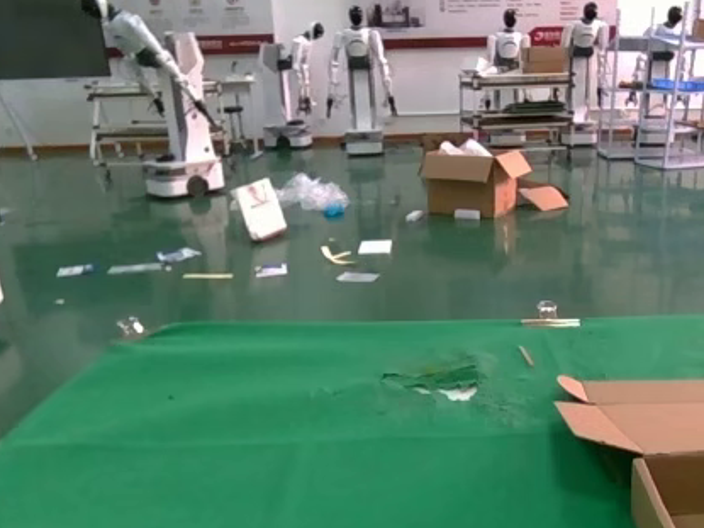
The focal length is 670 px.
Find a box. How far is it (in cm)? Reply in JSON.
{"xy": [462, 182], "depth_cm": 405.9}
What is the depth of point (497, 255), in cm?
345.9
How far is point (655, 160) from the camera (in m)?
5.259
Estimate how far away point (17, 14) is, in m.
4.949
